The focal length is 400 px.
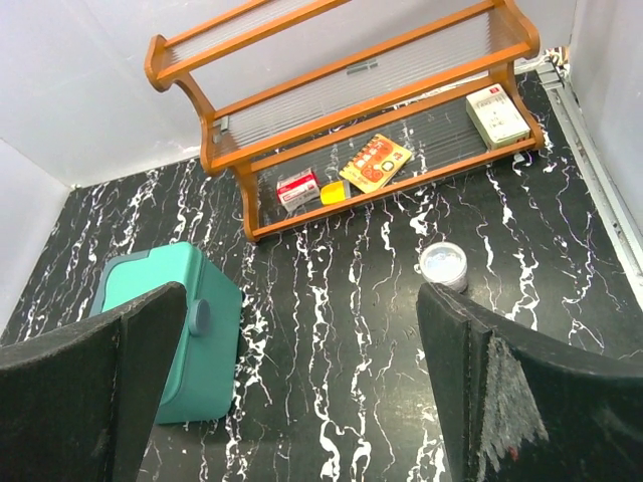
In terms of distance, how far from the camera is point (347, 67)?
0.62 m

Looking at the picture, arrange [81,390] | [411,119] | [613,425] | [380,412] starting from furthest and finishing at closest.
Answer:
1. [411,119]
2. [380,412]
3. [81,390]
4. [613,425]

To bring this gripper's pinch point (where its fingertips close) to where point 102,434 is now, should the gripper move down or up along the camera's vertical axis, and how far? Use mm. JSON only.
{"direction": "down", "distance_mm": 27}

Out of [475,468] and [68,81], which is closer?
[475,468]

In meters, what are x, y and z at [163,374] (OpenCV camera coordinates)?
(-0.051, 0.041, 0.126)

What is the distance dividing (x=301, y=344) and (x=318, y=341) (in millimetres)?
26

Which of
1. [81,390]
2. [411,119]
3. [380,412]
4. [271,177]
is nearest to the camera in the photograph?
[81,390]

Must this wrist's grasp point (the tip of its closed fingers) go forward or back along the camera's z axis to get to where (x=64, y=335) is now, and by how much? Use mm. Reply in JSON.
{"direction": "back", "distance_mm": 59}

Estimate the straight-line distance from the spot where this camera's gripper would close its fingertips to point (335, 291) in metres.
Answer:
0.45

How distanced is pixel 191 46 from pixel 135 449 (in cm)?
56.4

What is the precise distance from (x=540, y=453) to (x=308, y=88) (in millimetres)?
632

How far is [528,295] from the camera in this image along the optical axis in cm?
49.8

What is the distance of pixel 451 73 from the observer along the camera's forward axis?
523 millimetres

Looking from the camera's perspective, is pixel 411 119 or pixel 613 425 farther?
pixel 411 119

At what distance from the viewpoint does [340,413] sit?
502 millimetres

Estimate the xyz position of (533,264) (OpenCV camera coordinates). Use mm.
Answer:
(278, 26, 516)

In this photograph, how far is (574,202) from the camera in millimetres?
542

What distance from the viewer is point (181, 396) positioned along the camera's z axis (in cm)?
45.9

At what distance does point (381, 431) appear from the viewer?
474 mm

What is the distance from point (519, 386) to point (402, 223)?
0.56 metres

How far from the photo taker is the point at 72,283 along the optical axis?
819mm

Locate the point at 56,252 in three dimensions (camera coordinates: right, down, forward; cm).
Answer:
(-60.9, 1.8, 89.7)

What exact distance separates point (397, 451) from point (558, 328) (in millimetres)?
239

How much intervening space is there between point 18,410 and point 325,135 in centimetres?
75.2

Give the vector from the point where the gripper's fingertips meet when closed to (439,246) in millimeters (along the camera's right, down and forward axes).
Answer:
(161, -14, 367)

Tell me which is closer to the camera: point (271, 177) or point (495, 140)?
point (495, 140)

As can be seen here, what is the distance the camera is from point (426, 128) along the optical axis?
70.4cm
